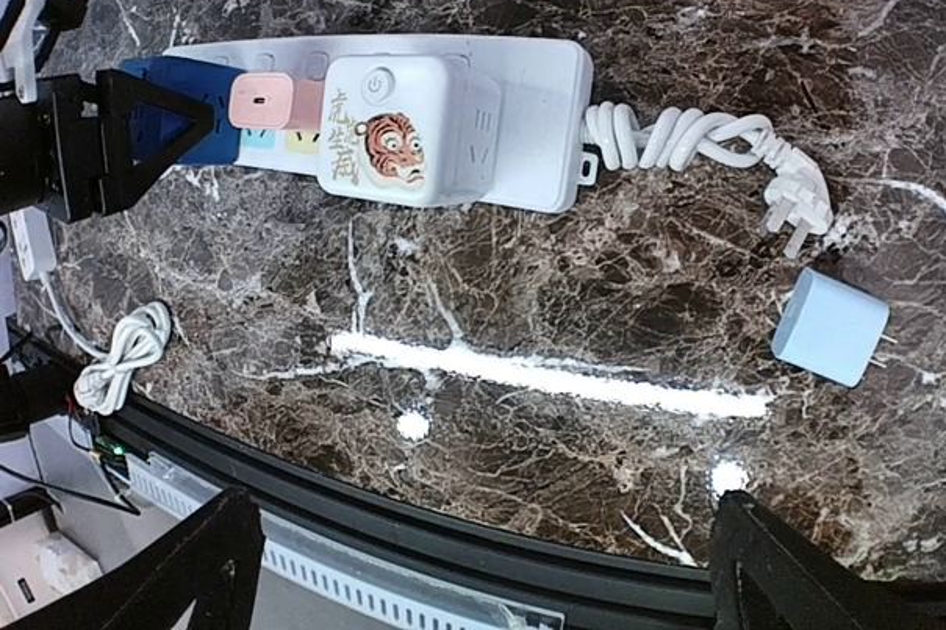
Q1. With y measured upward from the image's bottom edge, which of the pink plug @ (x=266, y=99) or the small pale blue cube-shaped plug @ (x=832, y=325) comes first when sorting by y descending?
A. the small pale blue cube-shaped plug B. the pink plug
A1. B. the pink plug

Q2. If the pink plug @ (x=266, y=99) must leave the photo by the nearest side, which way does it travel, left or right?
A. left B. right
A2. A. left

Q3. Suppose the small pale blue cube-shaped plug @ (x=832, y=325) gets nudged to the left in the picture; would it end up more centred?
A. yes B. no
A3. A. yes

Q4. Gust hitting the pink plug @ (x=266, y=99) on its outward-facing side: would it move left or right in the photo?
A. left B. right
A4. B. right

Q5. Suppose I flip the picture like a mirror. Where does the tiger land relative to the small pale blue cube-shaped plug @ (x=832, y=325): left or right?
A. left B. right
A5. B. right

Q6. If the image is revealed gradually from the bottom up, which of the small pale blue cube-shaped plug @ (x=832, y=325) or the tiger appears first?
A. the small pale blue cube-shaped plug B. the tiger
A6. A. the small pale blue cube-shaped plug

